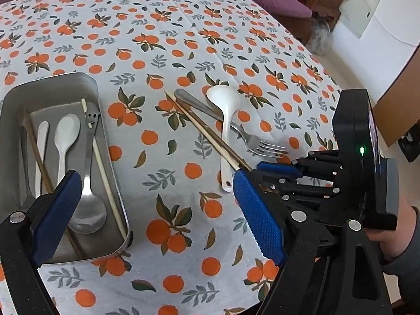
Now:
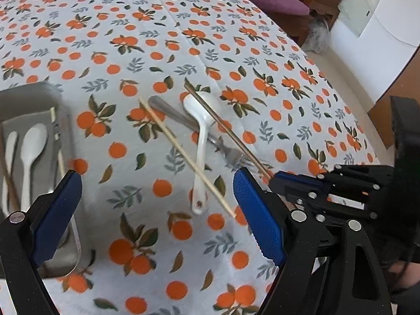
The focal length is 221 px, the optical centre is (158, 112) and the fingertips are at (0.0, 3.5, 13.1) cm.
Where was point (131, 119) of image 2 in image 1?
[160, 109]
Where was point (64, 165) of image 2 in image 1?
[99, 152]
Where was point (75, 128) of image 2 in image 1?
[107, 117]
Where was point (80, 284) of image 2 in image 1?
[118, 267]
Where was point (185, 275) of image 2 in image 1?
[218, 251]
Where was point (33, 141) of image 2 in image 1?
[67, 129]
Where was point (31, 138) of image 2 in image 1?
[65, 127]
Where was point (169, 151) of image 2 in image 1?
[197, 138]
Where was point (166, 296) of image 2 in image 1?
[201, 273]
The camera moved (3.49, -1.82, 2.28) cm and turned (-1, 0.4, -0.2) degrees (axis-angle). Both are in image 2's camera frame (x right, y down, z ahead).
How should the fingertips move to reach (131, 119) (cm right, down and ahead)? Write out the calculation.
Same point in image 1: (160, 109)
Lens distortion: small
Corrected for the turn = (160, 109) rotated by (1, -0.4, 0.2) degrees = (158, 105)
Shift in x = 158 - 131 = 27 px
Pixels from centre = 158 - 158 = 0 px
Depth = (focal length * move right - pixels from centre * move ahead) / shift = (221 * 3.49 - 0 * 2.28) / 27 = (771.29 - 0) / 27 = 771.29 / 27 = 28.6 cm
Right of the camera = (x - centre x) * depth / focal length = (131 - 158) * 28.6 / 221 = -3.5 cm
Down from the camera = (y - centre y) * depth / focal length = (119 - 112) * 28.6 / 221 = 0.9 cm
From the fingertips = (right, down, depth) - fingertips = (-3.5, 0.9, 28.6) - (0.0, 3.5, 13.1) = (-3.5, -2.6, 15.5) cm
If I closed now, would that point be between the fingertips? no
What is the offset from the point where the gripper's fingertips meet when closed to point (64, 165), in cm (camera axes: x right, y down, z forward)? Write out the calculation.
Same point in image 1: (99, 152)
Lens distortion: too large to triangulate
Depth ~ 22.9 cm
Right of the camera ~ -10.7 cm
Down from the camera ~ 6.0 cm
From the fingertips = (right, down, depth) - fingertips = (-10.7, 6.0, 22.9) - (0.0, 3.5, 13.1) = (-10.7, 2.5, 9.8) cm
If I closed now, would that point be between the fingertips? no
